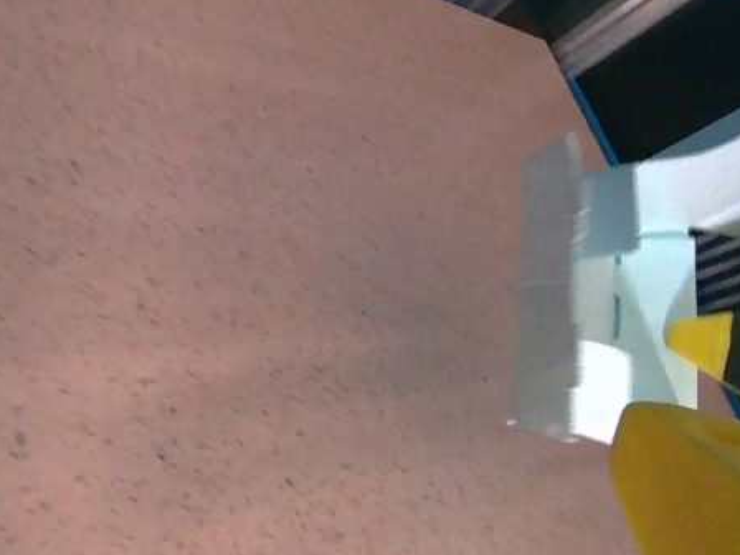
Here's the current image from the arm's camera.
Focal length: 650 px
Distance from the fingertips to the box at [567, 298]: 14.6 cm.
